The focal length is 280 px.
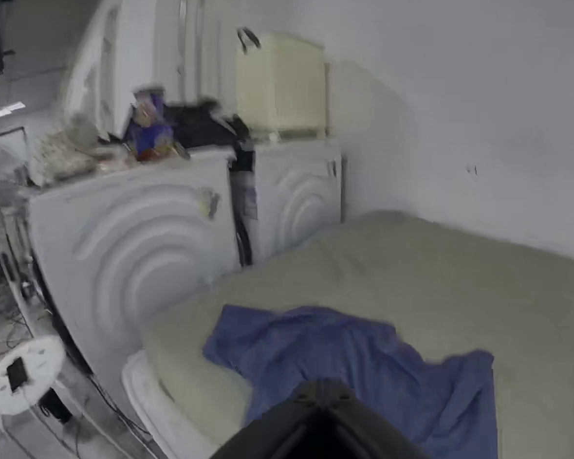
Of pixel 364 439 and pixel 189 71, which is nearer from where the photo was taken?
pixel 364 439

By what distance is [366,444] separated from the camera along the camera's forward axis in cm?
5.8

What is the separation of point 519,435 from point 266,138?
1.204 m

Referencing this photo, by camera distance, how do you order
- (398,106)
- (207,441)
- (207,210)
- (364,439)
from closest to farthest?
1. (364,439)
2. (207,441)
3. (207,210)
4. (398,106)

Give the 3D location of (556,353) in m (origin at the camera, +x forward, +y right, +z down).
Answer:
(0.314, 0.514, 0.224)

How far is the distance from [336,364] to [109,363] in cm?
57.0

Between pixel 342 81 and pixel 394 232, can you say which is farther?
pixel 342 81

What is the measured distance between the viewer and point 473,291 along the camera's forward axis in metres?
0.556

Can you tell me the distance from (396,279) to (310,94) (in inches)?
37.52

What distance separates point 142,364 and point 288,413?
1.807 ft

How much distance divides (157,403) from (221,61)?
5.950 ft

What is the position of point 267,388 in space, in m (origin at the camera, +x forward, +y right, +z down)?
(0.354, -0.034, 0.226)

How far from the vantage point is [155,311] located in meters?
0.665

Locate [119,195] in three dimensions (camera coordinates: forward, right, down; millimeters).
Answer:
(570, -387, -86)

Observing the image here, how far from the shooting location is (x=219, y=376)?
0.394 meters

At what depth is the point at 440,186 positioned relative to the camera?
109.1cm

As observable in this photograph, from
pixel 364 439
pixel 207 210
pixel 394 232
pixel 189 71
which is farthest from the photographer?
pixel 189 71

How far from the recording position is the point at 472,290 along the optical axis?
564 millimetres

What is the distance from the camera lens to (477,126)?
2.999ft

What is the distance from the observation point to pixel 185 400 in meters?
0.372

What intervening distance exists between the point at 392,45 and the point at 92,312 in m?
1.489

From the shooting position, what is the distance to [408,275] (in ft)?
2.175

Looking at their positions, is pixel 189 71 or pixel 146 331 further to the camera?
pixel 189 71
